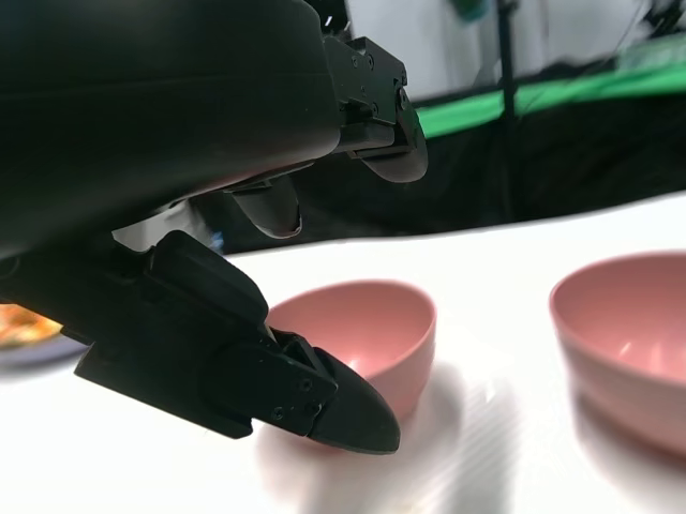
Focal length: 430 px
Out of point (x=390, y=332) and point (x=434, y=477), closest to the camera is point (x=434, y=477).
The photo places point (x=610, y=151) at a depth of 76.2 centimetres.
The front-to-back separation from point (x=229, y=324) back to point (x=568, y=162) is 69.1 centimetres.
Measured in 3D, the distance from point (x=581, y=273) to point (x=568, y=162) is 64.7 centimetres.
